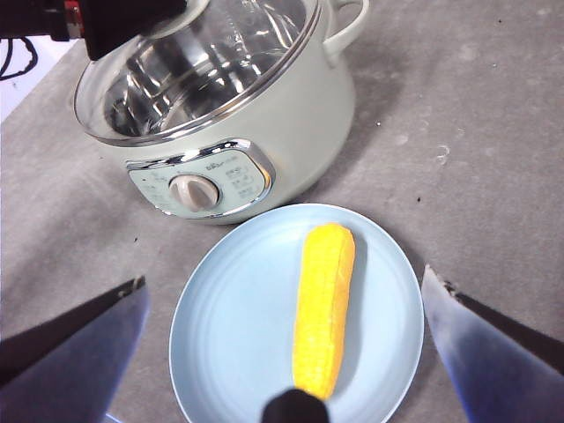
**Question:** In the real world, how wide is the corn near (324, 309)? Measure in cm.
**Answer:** 3.6 cm

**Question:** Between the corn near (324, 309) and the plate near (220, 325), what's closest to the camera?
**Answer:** The corn

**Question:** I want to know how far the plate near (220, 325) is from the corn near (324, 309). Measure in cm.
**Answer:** 10.7 cm

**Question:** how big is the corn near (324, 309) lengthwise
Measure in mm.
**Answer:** 123 mm

